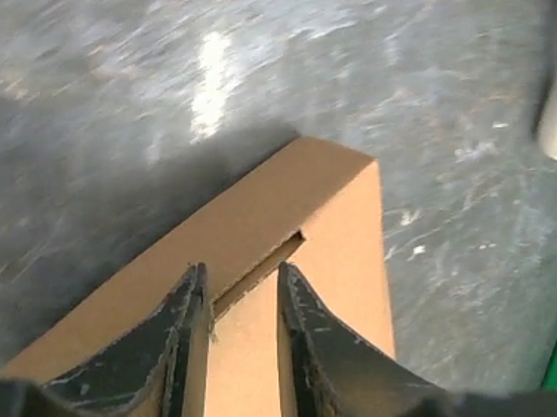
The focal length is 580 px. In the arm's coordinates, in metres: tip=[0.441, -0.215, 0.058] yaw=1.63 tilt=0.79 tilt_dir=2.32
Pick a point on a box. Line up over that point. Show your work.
Box: at (308, 210)
Where the gripper would land: (176, 238)
Offset right in the picture ~ 0.032 m
Offset up in the picture ~ 0.007 m
Picture right, in the arm's axes = (cos(yaw), sin(yaw)) = (cos(1.63), sin(1.63)) = (-0.059, 0.998)
Picture up, in the arm's axes = (-sin(yaw), cos(yaw)) = (-0.998, -0.059)
Move = offset right * picture right + offset up * picture up = 0.032 * (-0.059, 0.998) + 0.007 * (-0.998, -0.059) = (-0.009, 0.032) m
Goal = tip + move = (0.441, -0.215) + (-0.009, 0.032) = (0.432, -0.183) m
Length of the move = sqrt((-0.009)**2 + 0.032**2) = 0.033 m
Lined up before moving (within 0.02 m)? 0.033 >= 0.02, so no
